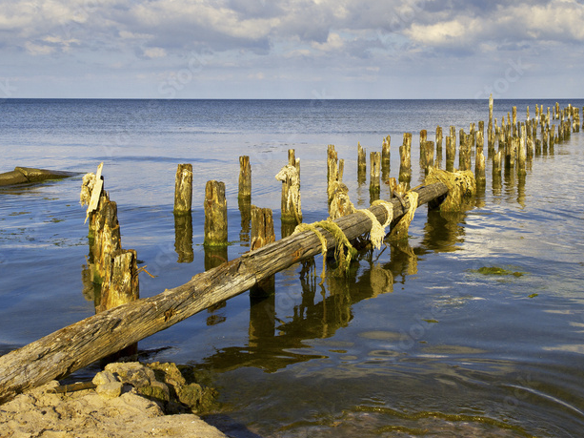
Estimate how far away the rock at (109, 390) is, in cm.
494.1
